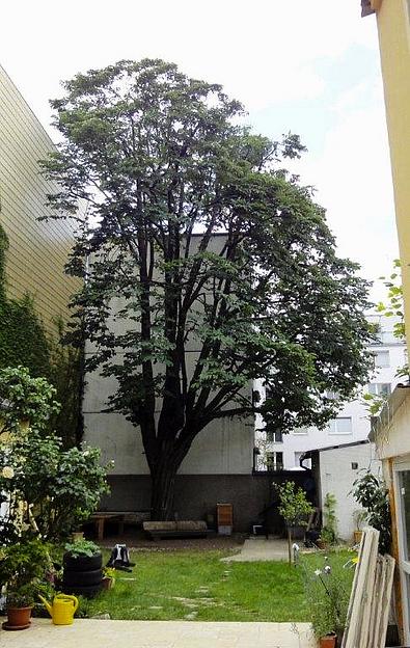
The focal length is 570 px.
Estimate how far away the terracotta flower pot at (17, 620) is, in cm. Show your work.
Edge pixels: (2, 624), (31, 623)
Physical size ≈ 30.6 cm
Size in the image = √((31 - 2)² + (624 - 623)²) = 29 px
Distance from the camera = focal length × physical size / size in the image = 570 × 30.6 / 29 = 601.4 cm
